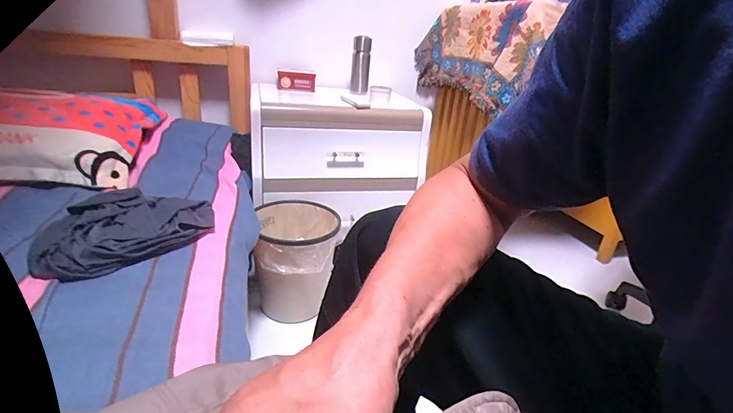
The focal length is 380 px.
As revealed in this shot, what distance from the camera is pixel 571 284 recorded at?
1.338m

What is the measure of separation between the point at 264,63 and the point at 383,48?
412 mm

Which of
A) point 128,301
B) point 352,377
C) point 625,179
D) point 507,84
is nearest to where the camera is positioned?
point 352,377

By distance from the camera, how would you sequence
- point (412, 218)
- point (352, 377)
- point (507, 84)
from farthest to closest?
point (507, 84), point (412, 218), point (352, 377)

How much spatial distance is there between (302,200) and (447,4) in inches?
34.45

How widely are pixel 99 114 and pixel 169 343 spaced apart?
2.319ft

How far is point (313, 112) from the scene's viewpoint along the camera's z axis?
1027 mm

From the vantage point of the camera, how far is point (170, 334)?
46.6 cm

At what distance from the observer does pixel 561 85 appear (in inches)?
10.34

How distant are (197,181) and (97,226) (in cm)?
28.4

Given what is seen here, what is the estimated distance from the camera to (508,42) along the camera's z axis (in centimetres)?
99.3

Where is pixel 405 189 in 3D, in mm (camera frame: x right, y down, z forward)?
(118, -51, 1168)

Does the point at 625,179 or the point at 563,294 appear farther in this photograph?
the point at 563,294

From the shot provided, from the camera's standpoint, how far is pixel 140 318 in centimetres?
48.8

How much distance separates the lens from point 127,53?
103.6cm

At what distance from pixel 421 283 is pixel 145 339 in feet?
1.203

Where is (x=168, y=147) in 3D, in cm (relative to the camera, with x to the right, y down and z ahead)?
(-52.1, -15.6, 101.2)

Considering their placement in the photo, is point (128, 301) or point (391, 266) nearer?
point (391, 266)

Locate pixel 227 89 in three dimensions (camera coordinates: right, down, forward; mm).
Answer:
(-436, -366, 1208)

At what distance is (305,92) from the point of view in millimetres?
1219

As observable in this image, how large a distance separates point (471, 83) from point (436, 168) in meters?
0.371

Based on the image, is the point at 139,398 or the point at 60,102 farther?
the point at 60,102

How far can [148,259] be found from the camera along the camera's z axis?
589 mm
